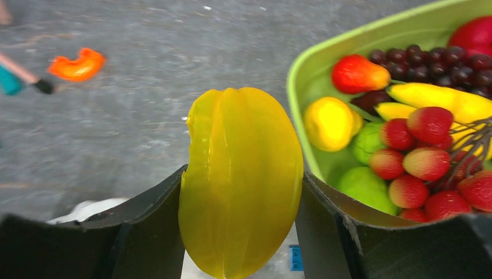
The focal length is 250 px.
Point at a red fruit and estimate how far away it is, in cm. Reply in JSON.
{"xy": [429, 121], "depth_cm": 25.2}
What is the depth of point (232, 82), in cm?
41.3
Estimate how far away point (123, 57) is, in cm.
43.1
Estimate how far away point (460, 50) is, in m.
0.316
